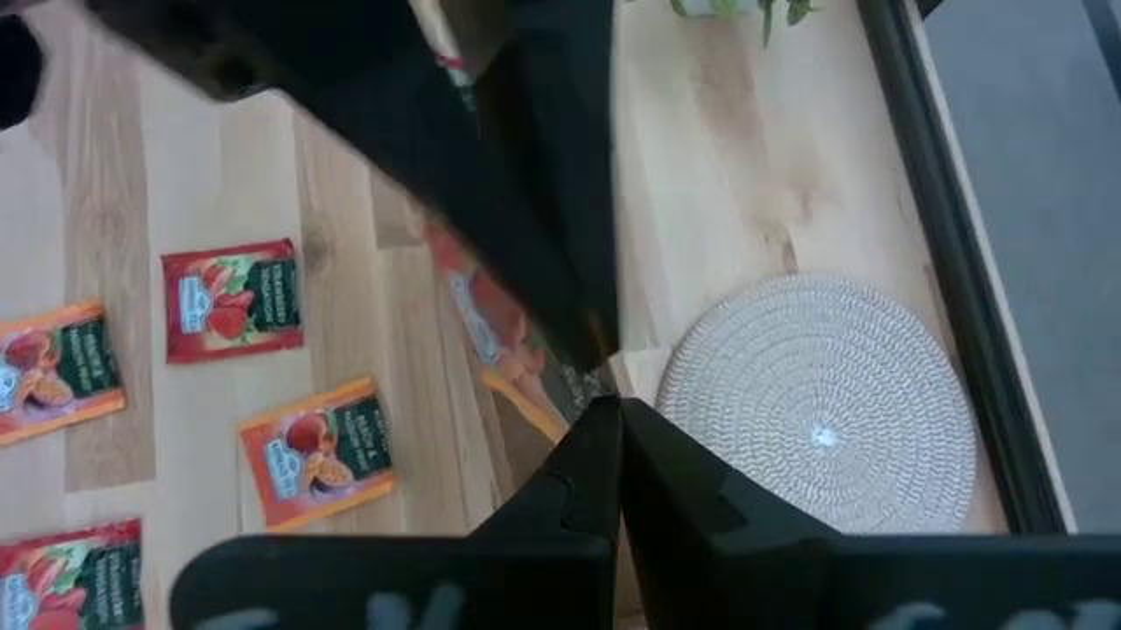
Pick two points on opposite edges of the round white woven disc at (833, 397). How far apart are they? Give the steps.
Physical size ≈ 19.1 cm
Edges: (703, 319), (973, 481)
Apparent size = √((973 − 703)² + (481 − 319)²) = 315 px
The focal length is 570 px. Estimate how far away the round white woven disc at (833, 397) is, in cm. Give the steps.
Distance from the camera = focal length × physical size ÷ apparent size = 570 × 19.1 ÷ 315 = 34.6 cm
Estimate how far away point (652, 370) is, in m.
0.345
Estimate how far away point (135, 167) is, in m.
0.339
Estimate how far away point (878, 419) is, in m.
0.345
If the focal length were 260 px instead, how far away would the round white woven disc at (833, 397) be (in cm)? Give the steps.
Distance from the camera = focal length × physical size ÷ apparent size = 260 × 19.1 ÷ 315 = 15.8 cm
